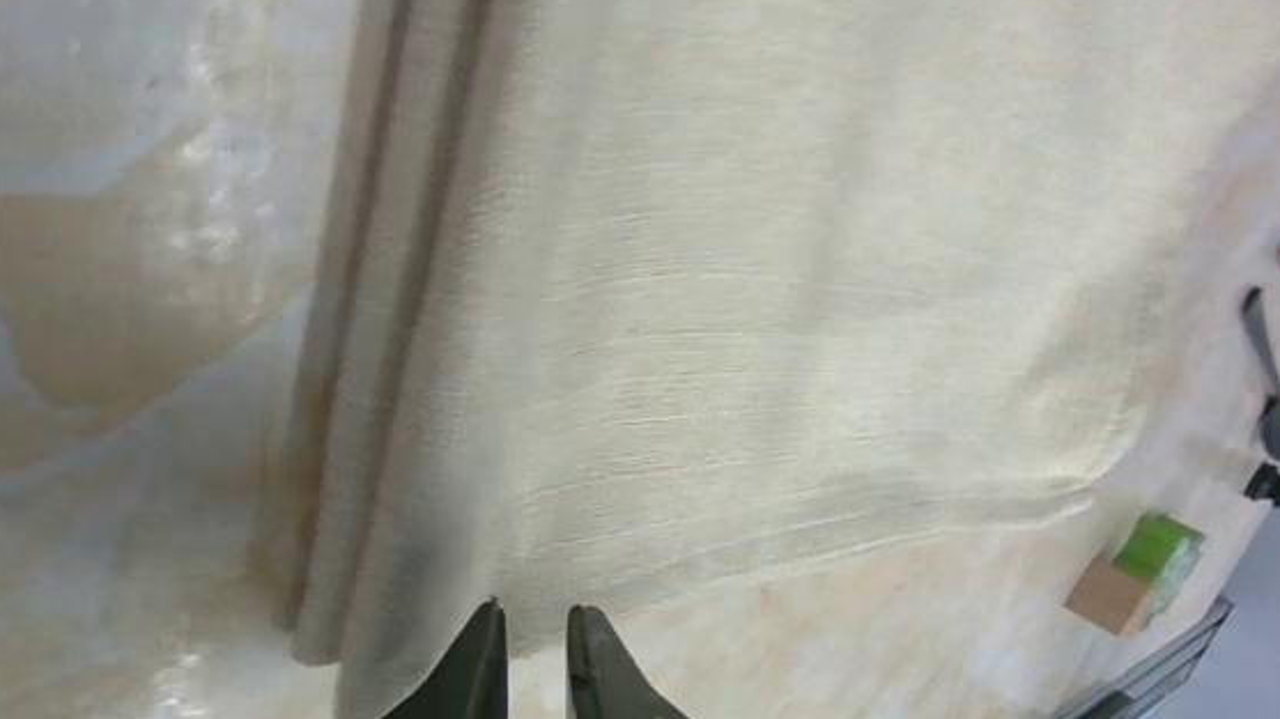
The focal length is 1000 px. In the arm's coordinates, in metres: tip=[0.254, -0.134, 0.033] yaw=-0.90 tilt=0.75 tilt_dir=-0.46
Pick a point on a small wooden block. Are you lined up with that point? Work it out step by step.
Small wooden block: at (1106, 600)
Spot straight below the gripper: (473, 581)
Gap right in the image ~ 0.328 m
Gap up in the image ~ -0.168 m
Image right, in the arm's axes = (cos(yaw), sin(yaw)) = (cos(-0.90), sin(-0.90)) = (0.622, -0.783)
Image up, in the arm's axes = (-sin(yaw), cos(yaw)) = (0.783, 0.622)
Move = gap right * image right + gap up * image up = 0.328 * (0.622, -0.783) + (-0.168) * (0.783, 0.622) = (0.072, -0.361) m
New position = tip + move = (0.254, -0.134) + (0.072, -0.361) = (0.326, -0.495) m
Length of the move = sqrt(0.072**2 + (-0.361)**2) = 0.368 m
Lined up (within 0.02 m)? 0.368 >= 0.02, so no
